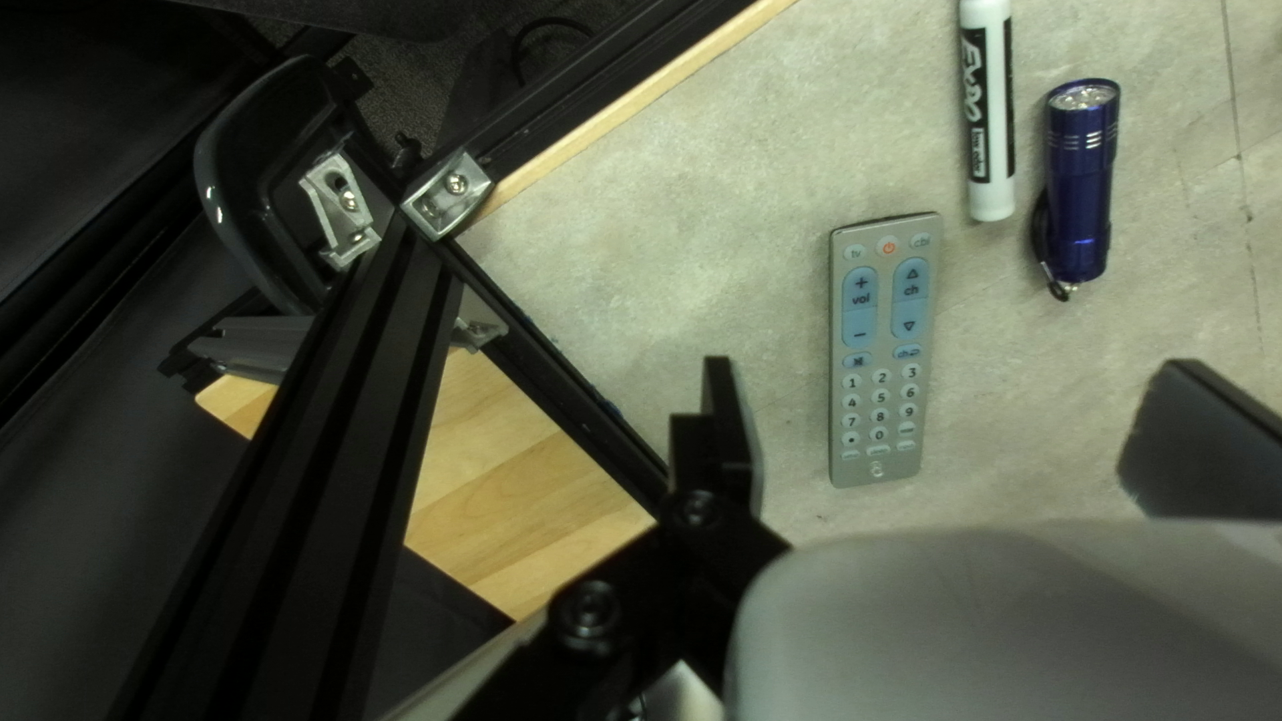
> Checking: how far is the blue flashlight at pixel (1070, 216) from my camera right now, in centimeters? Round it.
31 centimeters
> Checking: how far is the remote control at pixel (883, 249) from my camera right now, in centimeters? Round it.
31 centimeters
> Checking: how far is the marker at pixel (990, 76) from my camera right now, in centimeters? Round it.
27 centimeters
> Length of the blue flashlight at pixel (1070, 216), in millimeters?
97 millimeters
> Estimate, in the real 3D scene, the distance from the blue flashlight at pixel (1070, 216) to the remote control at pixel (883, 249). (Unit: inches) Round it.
3 inches
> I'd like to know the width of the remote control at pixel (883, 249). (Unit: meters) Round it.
0.05 meters
